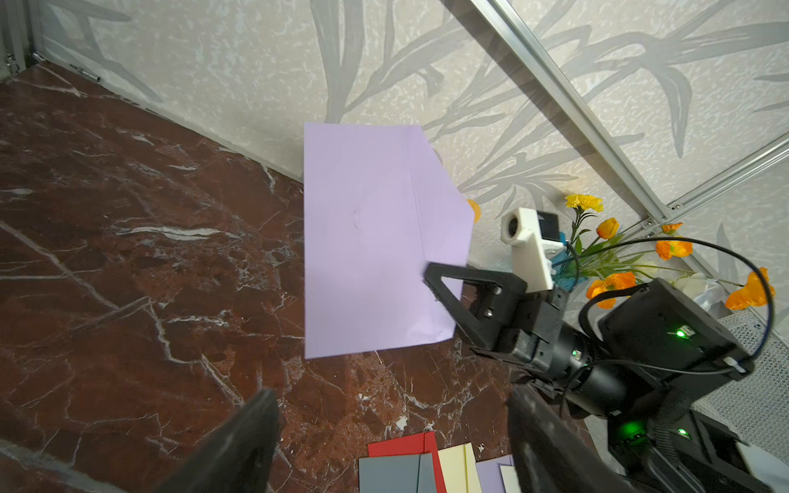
1. Lowering the maximum range of a depth filter until one of the purple envelope at <387, 213> or the red envelope at <414, 444> is dropped, which goes first?
The red envelope
2. If they were matching objects, which would take up more pixels in this wrist-camera shot, the red envelope at <414, 444> or the purple envelope at <387, 213>?
The purple envelope
3. Reading the picture as a north-up map, is the purple envelope at <387, 213> further south than the red envelope at <414, 444>?
No
